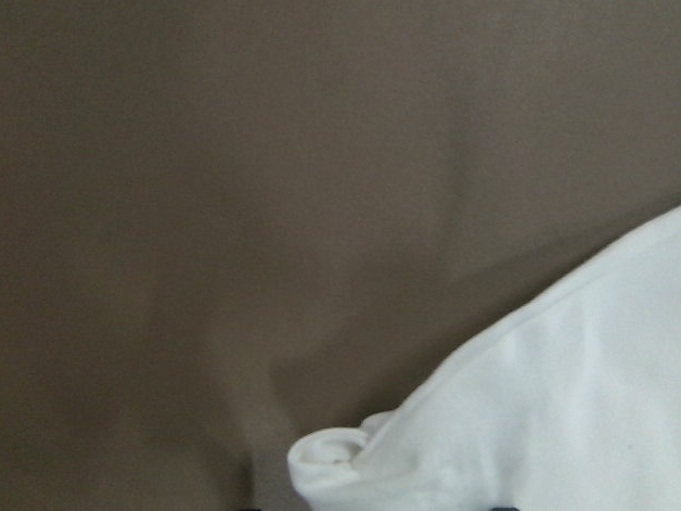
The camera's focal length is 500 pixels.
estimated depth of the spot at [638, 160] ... 166 millimeters
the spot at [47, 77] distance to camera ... 136 millimeters
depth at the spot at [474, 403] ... 146 millimeters
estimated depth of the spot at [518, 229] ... 162 millimeters
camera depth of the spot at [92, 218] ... 142 millimeters
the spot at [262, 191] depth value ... 148 millimeters
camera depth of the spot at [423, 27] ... 152 millimeters
